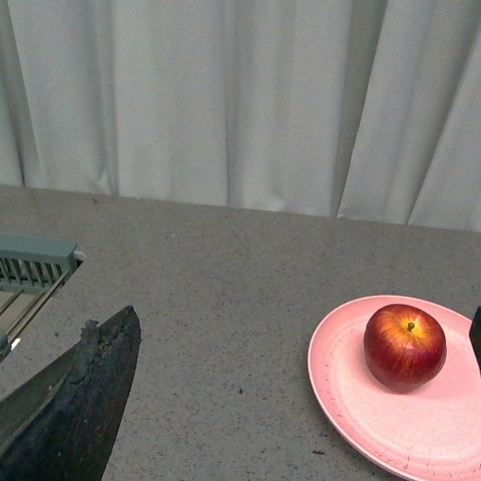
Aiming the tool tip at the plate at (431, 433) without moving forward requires 14.7 centimeters right and 27.4 centimeters down.
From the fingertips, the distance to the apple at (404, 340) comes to 30.9 centimeters.
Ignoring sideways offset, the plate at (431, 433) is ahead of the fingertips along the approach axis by 15.7 centimeters.
